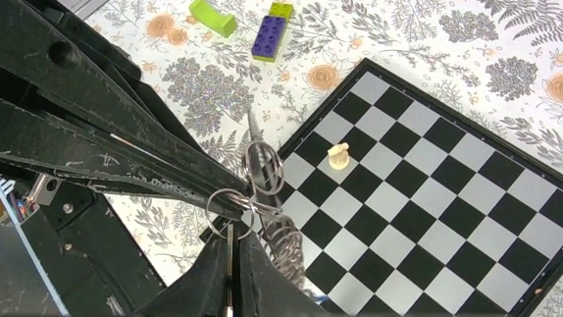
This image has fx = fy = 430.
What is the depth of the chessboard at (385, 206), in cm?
45.3
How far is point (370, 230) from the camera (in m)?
0.475
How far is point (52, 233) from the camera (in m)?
0.586
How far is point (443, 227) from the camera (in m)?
0.458
